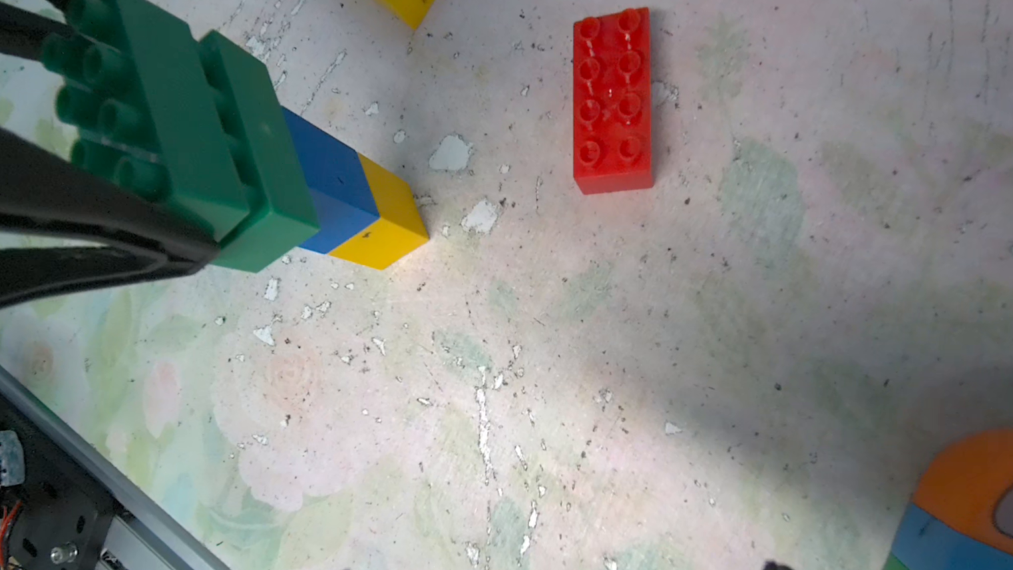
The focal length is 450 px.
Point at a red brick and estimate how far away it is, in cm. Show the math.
Location: (614, 99)
Edge pixels: (572, 101), (651, 100)
Apparent span = √((651 - 572)² + (101 - 100)²) = 79 px
True span ≈ 3.2 cm
Depth = focal length · true span / apparent span = 450 · 3.2 / 79 = 18.2 cm
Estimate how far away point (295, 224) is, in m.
0.140
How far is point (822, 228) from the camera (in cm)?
17.8
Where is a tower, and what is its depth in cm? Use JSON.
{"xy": [260, 156], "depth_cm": 13.6}
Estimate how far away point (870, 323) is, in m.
0.172
